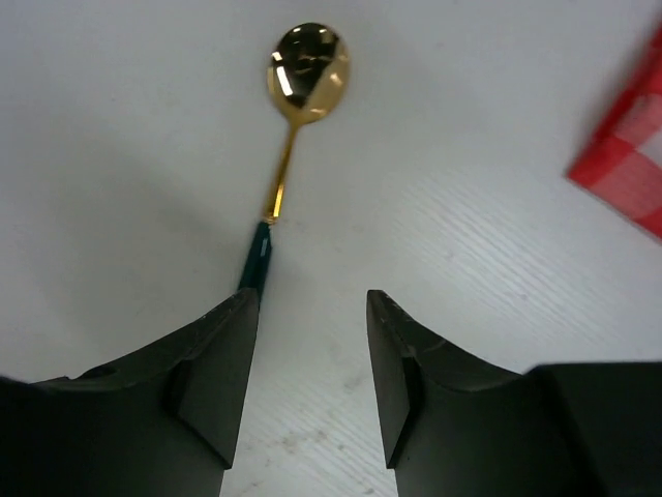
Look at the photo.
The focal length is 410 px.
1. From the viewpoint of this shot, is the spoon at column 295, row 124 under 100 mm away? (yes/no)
no
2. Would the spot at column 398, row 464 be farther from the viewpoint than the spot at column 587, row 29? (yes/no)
no
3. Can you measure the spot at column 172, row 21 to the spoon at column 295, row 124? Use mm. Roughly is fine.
Close to 83 mm.
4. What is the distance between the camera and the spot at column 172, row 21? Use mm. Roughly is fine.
That's 208 mm.
